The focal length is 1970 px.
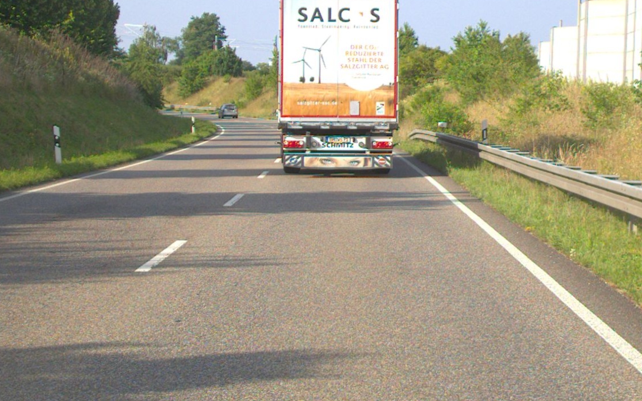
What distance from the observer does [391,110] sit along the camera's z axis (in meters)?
40.9

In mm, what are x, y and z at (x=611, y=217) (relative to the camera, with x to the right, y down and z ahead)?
(3535, 206, 23940)

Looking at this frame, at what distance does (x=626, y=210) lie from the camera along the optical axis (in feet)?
79.9

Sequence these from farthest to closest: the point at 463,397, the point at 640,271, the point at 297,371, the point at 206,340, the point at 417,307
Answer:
the point at 640,271 → the point at 417,307 → the point at 206,340 → the point at 297,371 → the point at 463,397

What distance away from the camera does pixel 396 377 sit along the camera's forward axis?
1102 centimetres

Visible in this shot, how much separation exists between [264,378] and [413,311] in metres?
3.75

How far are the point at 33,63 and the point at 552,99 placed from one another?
19201mm

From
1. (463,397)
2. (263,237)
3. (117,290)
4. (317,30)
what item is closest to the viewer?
(463,397)

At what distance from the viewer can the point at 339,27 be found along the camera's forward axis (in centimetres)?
4078

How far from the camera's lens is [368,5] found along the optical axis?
1605 inches

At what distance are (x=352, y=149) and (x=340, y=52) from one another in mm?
6763

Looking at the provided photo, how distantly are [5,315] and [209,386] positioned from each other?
376cm

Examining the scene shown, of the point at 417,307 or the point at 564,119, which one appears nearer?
the point at 417,307

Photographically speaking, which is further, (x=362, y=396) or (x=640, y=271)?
(x=640, y=271)

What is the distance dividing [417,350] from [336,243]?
9.13 m

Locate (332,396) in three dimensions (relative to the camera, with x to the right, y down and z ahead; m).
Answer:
(0.06, 1.01, 10.24)

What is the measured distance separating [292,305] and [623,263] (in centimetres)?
434

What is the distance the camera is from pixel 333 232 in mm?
23246

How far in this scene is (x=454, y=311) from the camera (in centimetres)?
1456

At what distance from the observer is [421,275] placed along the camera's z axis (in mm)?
17370

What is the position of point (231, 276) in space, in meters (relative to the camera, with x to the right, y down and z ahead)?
(-0.78, 0.66, 17.22)

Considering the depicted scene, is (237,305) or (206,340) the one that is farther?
(237,305)

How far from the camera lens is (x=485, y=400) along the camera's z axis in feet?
33.6
